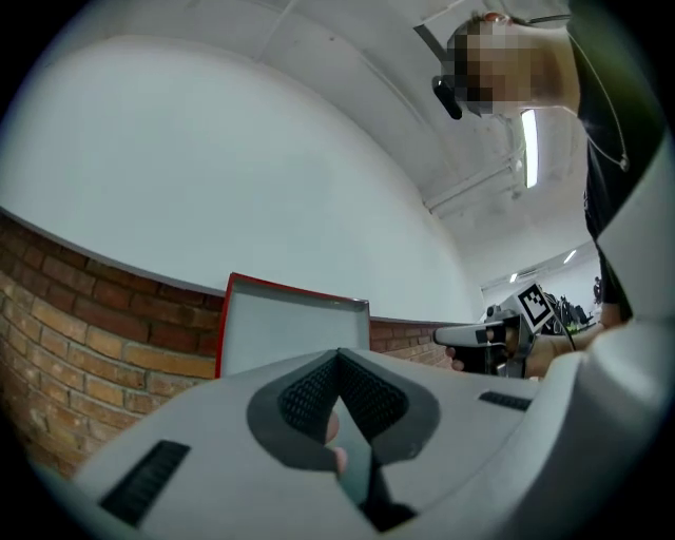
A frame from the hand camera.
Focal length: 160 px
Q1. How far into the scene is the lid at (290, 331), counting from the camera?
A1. 30.9 cm.

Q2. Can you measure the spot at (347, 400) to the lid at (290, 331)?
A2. The distance is about 24.7 cm.

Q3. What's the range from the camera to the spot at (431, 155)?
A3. 148.6 cm.

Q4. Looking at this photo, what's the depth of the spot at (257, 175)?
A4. Depth: 37.3 cm.

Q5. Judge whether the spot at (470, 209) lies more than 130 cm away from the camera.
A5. Yes

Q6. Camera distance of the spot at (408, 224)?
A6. It's roughly 105.3 cm from the lens.

